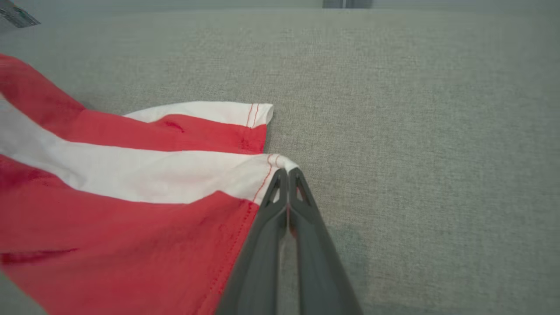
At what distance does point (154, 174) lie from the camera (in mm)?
148

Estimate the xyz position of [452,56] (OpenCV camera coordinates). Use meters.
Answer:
(0.150, -0.088, 0.182)

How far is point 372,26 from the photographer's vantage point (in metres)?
0.210

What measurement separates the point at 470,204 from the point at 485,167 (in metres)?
0.030

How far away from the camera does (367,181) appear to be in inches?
5.83

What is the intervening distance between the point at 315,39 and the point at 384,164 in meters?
0.140

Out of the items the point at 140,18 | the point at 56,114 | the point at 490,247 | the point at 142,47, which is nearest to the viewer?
the point at 490,247

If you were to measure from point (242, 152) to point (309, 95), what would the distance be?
76 millimetres

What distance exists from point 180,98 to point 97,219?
0.115 metres

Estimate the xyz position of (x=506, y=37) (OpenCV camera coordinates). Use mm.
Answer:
(209, -111, 186)

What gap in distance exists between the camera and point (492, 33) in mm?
190

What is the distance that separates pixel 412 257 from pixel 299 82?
153 millimetres

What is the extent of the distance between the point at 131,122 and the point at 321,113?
150 mm

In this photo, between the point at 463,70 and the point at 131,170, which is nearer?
the point at 131,170

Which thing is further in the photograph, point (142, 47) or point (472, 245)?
point (142, 47)

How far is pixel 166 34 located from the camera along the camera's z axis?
0.800 feet

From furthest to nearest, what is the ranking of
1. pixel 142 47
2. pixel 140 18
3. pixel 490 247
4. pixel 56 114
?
1. pixel 140 18
2. pixel 142 47
3. pixel 56 114
4. pixel 490 247

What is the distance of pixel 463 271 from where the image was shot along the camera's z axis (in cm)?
12.4

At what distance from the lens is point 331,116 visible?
170 mm

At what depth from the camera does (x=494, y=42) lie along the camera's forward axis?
7.27 inches

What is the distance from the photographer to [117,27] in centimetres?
26.5

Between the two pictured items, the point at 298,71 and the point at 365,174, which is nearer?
the point at 365,174

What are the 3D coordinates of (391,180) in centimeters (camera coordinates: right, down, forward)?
(7.6, 1.6, 14.7)
